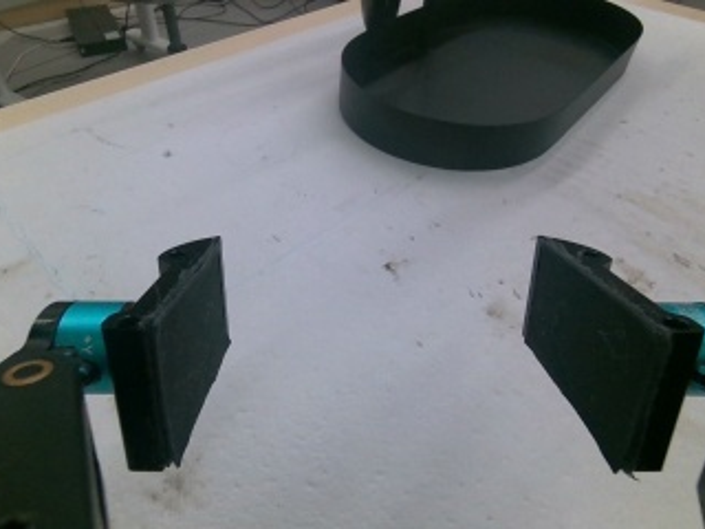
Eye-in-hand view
Prompt: How far is point (309, 406) from the tray at (485, 76), in cm? Format: JSON
Response: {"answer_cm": 32.3}

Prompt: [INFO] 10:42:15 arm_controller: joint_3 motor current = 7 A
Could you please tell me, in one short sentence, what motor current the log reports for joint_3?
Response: The log reports a motor current of 7 A for joint_3.

Prompt: Relative to point (135, 490), how far back does point (655, 67) sit, in cm? Format: JSON
Response: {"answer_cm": 27.3}

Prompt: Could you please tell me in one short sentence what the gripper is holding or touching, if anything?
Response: The gripper is open and isn't holding anything.

Prompt: between point (313, 124) and point (626, 353) which is further from camera
Format: JSON
Response: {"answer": "point (313, 124)"}

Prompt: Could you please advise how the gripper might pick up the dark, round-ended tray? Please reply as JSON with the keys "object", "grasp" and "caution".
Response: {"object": "dark round-ended tray", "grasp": "pinch the raised side wall with one finger inside and one outside", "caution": "lift slowly and keep it level so it does not tip"}

Prompt: What's the distance to the tray at (485, 76) from the camera position, in cm? Format: JSON
Response: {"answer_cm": 39.2}

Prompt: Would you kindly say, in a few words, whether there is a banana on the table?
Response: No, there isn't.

